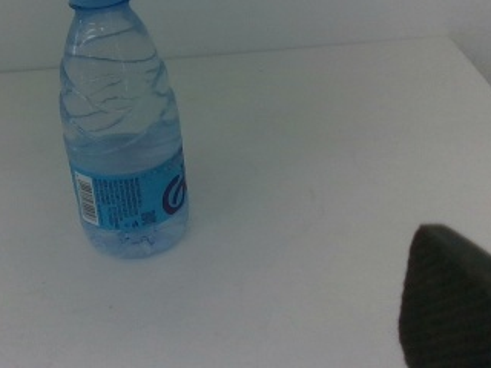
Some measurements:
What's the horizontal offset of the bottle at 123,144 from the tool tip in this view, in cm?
2.3 left
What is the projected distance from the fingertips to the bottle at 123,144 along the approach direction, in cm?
22.6
